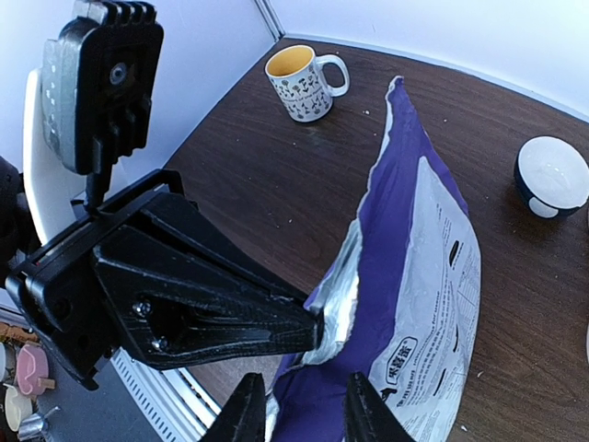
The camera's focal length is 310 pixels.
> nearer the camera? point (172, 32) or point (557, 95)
point (557, 95)
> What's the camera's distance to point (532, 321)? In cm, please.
29.9 cm
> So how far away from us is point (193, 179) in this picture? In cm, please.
60.6 cm
